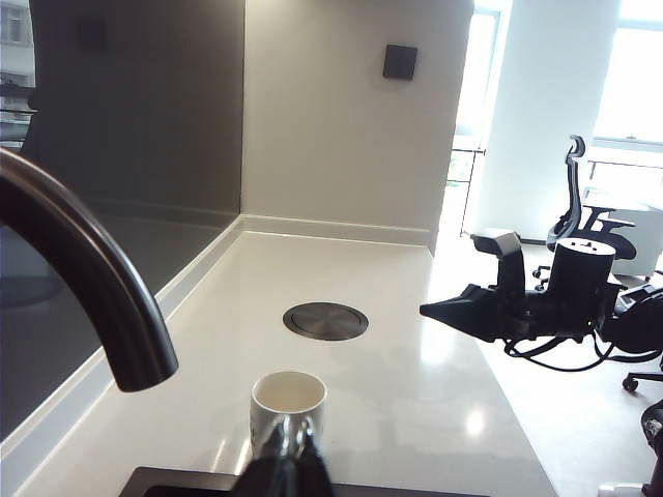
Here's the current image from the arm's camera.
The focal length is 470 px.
Q1. Does the gap between the lens and the round steel cover located at <325, 319> exceed 39 cm?
A1. yes

Q2. Distance, the point at <88, 118> to the point at <359, 24>? Give it in centimeters.
A2. They're about 84.8 cm apart.

Q3. How far from the camera would you say the point at <106, 20> is? Give it in centimeters.
A3. Maybe 59.5 cm.

